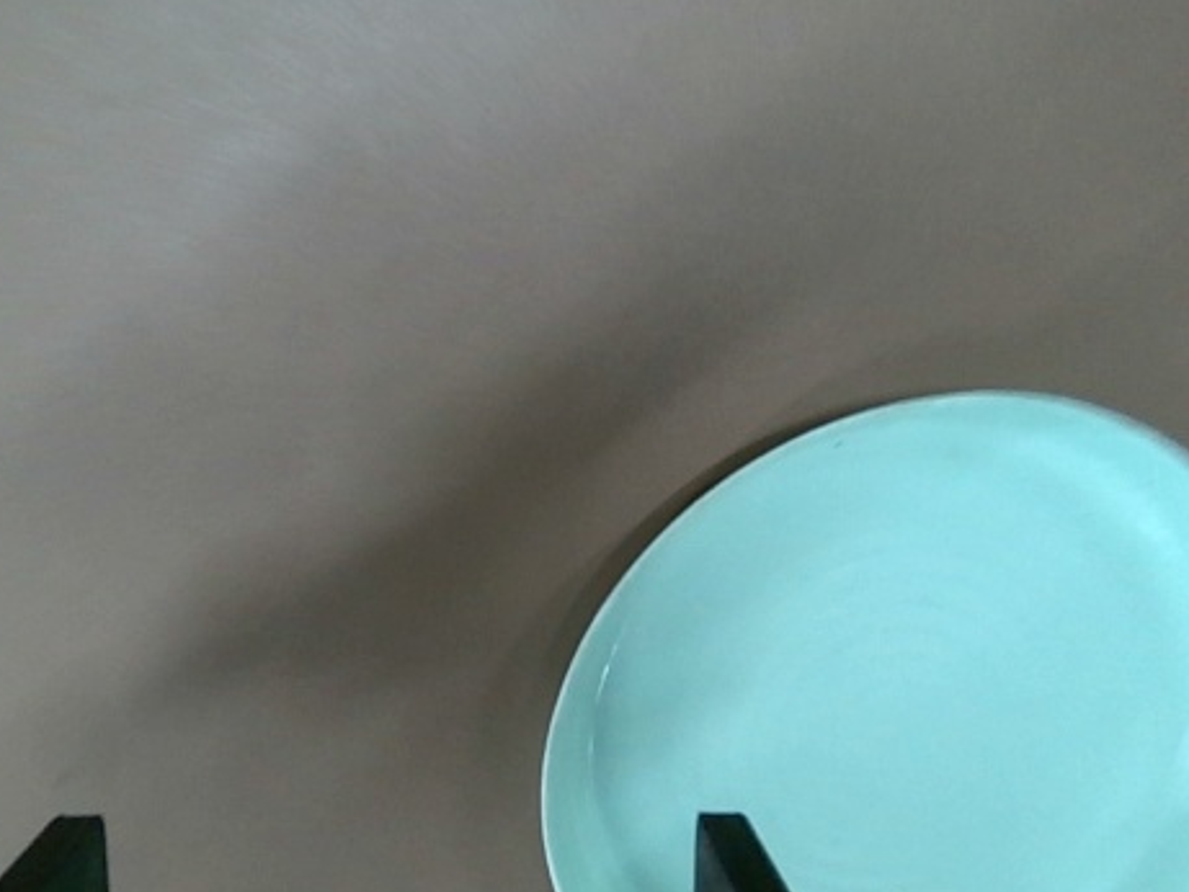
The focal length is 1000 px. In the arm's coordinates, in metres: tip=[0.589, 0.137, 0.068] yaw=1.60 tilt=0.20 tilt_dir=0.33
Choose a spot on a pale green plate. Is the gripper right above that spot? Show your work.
Pale green plate: at (963, 640)
Spot straight below the gripper: (400, 629)
Error right in the picture ≈ 0.141 m
Error up in the picture ≈ -0.011 m
Picture right, in the arm's axes = (cos(yaw), sin(yaw)) = (cos(1.60), sin(1.60)) = (-0.029, 1.000)
Picture up, in the arm's axes = (-sin(yaw), cos(yaw)) = (-1.000, -0.029)
Move = error right * picture right + error up * picture up = 0.141 * (-0.029, 1.000) + (-0.011) * (-1.000, -0.029) = (0.007, 0.141) m
Goal = tip + move = (0.589, 0.137) + (0.007, 0.141) = (0.596, 0.278) m
Distance to move = sqrt(0.007^2 + 0.141^2) = 0.141 m
Lined up (within 0.02 m)? 0.141 >= 0.02, so no
